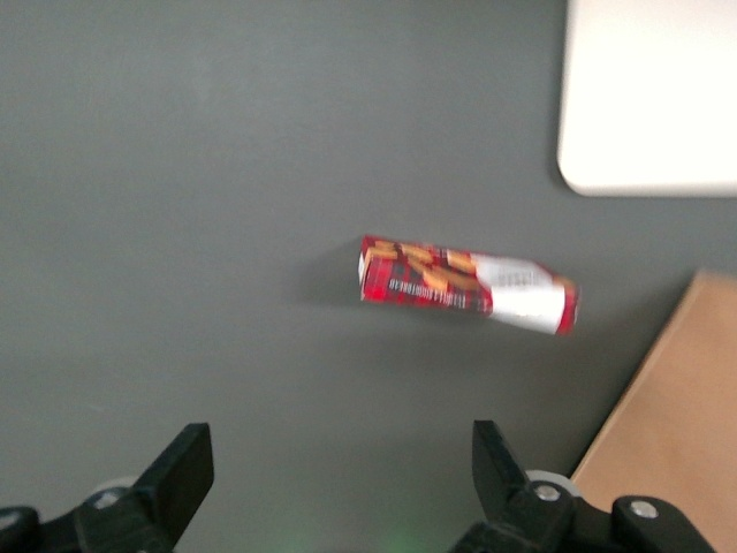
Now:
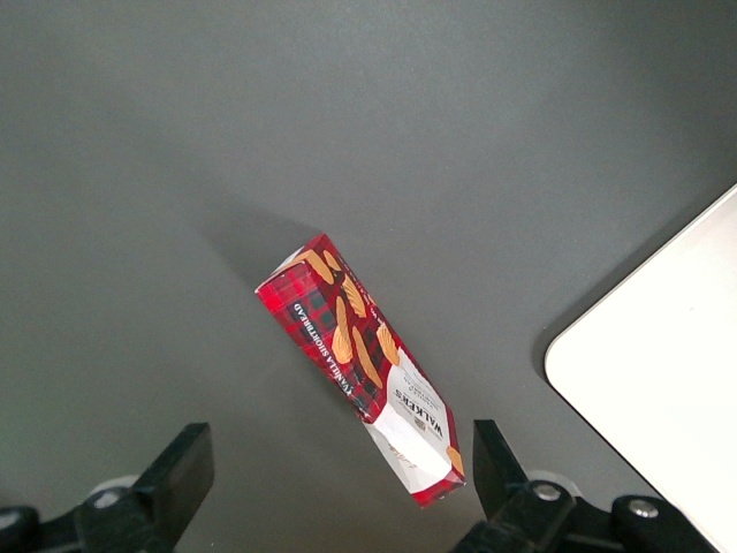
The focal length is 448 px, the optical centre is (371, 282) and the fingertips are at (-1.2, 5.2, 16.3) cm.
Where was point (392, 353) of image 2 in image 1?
[468, 261]
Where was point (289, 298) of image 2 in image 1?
[384, 283]
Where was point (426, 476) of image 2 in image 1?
[553, 313]
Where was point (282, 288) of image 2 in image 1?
[375, 281]
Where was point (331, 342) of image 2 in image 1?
[428, 285]
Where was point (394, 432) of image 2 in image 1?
[511, 304]
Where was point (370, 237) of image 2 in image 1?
[394, 211]
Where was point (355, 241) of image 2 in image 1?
[385, 221]
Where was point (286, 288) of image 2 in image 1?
[376, 280]
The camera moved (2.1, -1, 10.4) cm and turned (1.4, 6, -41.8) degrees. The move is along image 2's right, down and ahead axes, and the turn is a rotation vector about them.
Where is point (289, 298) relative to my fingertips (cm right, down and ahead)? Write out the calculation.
In image 1: (384, 283)
Lens distortion: small
With the camera's turn undone = (384, 283) rotated by (-1.4, -6, 41.8) degrees = (333, 285)
Shift in x = 333 - 289 = 44 px
Pixels from centre = 333 - 371 = -38 px
Depth = (focal length · move right - pixels from centre · move ahead) / shift = (448 · 2.1 - (-38) · 10.4) / 44 = (940.8 - (-395.2)) / 44 = 1336 / 44 = 30.4 cm
Right of the camera = (x - centre x) · depth / focal length = (289 - 371) · 30.4 / 448 = -5.6 cm
Down from the camera = (y - centre y) · depth / focal length = (298 - 282) · 30.4 / 448 = 1.1 cm
Offset = (right, down, depth) - fingertips = (-5.6, 1.1, 30.4) - (-1.2, 5.2, 16.3) = (-4.4, -4.1, 14.1) cm
If I closed now, would that point be between the fingertips? no
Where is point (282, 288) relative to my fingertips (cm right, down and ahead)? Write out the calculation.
In image 1: (375, 281)
Lens distortion: small
With the camera's turn undone = (375, 281) rotated by (-1.4, -6, 41.8) degrees = (328, 278)
Shift in x = 328 - 282 = 46 px
Pixels from centre = 328 - 371 = -43 px
Depth = (focal length · move right - pixels from centre · move ahead) / shift = (448 · 2.1 - (-43) · 10.4) / 46 = (940.8 - (-447.2)) / 46 = 1388 / 46 = 30.2 cm
Right of the camera = (x - centre x) · depth / focal length = (282 - 371) · 30.2 / 448 = -6.0 cm
Down from the camera = (y - centre y) · depth / focal length = (288 - 282) · 30.2 / 448 = 0.4 cm
Offset = (right, down, depth) - fingertips = (-6.0, 0.4, 30.2) - (-1.2, 5.2, 16.3) = (-4.8, -4.8, 13.9) cm
If I closed now, would that point be between the fingertips? no
